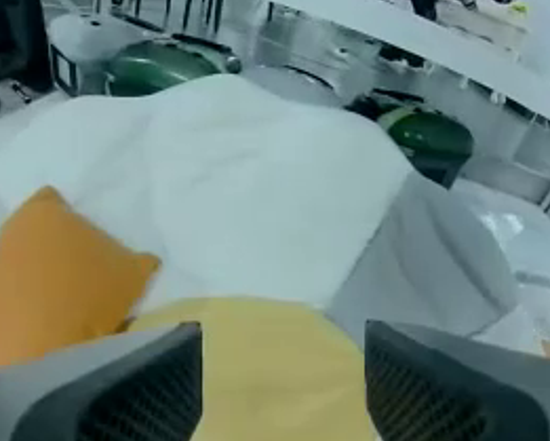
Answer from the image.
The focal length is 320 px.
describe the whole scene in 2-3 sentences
Two dark textured gripper fingers come in from the bottom corners, with a yellow fabric item between them. An orange pillow sits at the left, and large white and grey fabric pieces fill the middle. Behind them are green and grey rounded objects with dark trim, on a tilted, cluttered background.
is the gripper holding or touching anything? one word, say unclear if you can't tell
Unclear
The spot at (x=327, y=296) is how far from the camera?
Roughly 49.5 cm.
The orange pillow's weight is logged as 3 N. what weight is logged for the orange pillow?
The orange pillow's logged weight is 3 N.
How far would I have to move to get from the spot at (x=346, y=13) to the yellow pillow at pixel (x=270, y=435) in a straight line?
Roughly 54.1 cm.
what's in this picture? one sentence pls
A wrist camera view of a gripper over some soft pillow-like items in orange, yellow, white and grey, with green and grey rounded objects behind them.
